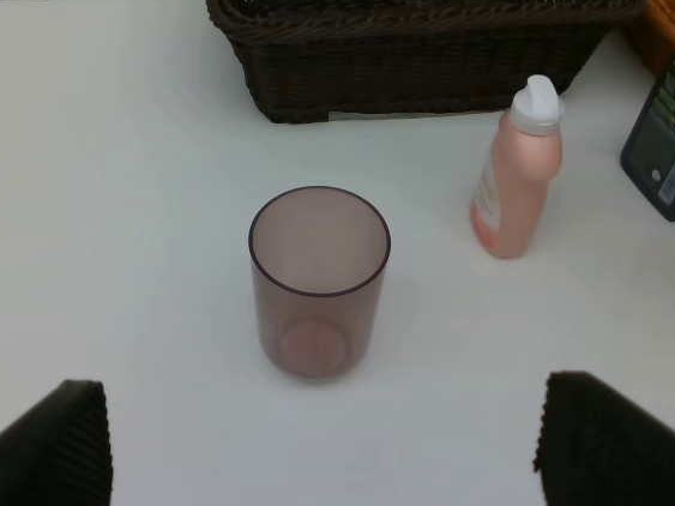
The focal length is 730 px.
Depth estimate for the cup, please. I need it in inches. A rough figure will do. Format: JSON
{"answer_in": 16}
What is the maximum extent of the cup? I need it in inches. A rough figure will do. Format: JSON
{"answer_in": 4}
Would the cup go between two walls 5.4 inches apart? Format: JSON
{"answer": true}
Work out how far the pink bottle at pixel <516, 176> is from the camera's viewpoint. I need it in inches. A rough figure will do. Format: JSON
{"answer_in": 17}
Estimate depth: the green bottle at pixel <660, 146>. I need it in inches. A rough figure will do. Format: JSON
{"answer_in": 19}
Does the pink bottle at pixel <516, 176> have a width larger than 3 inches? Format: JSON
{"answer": false}
